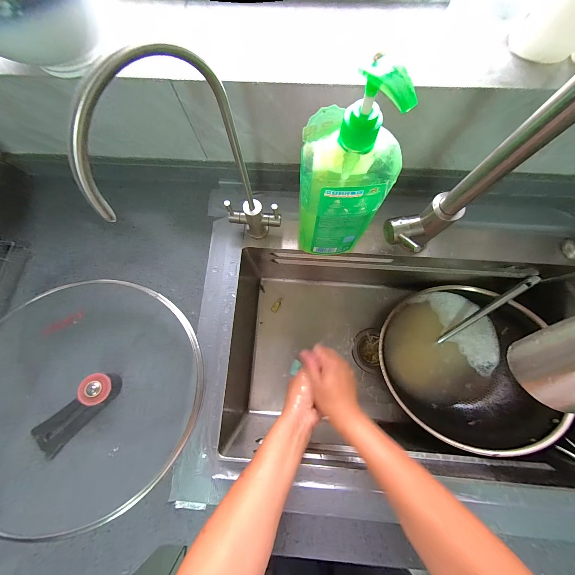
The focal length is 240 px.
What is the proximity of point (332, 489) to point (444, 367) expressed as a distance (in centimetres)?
36.7

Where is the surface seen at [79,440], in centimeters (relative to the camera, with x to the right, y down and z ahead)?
(-33.7, 24.8, 39.5)

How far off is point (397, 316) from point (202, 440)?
1.620 ft

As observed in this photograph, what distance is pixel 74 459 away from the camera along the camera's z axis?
0.387 meters

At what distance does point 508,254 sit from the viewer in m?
0.556

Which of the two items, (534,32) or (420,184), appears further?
(420,184)

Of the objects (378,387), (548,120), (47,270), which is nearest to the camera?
(548,120)

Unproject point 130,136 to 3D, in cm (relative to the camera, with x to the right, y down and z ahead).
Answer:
(-27.4, -26.3, 42.5)

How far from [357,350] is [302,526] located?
1.209 feet

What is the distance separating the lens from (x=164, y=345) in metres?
0.420

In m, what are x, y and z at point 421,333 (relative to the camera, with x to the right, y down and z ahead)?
(0.322, 0.111, 0.585)

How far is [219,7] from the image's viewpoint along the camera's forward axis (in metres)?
0.336

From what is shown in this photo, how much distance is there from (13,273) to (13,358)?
0.493 feet

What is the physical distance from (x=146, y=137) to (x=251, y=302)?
386mm

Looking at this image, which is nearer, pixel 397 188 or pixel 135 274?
pixel 135 274

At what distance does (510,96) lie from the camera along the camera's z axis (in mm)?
299

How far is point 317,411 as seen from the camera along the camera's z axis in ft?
1.268

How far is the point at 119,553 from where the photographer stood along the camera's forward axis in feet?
1.184

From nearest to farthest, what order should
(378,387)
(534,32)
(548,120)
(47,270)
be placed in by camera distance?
(548,120) < (534,32) < (47,270) < (378,387)

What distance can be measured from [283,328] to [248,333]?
1.044ft

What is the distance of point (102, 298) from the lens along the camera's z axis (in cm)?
42.1

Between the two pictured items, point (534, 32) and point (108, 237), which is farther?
point (108, 237)

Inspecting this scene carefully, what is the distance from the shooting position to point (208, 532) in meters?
0.265
